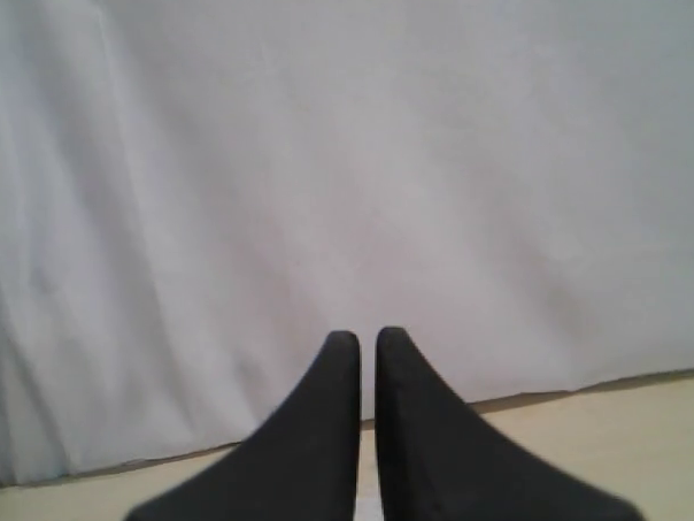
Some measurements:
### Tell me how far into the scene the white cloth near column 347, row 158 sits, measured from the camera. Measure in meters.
around 0.631 m

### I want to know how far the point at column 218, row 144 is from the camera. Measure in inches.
around 25.2 in

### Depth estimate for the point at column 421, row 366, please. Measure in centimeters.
around 9.9 cm

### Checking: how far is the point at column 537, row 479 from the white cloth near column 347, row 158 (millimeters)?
around 584 mm

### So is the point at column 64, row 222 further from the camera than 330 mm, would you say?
yep

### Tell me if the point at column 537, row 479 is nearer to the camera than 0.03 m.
nope

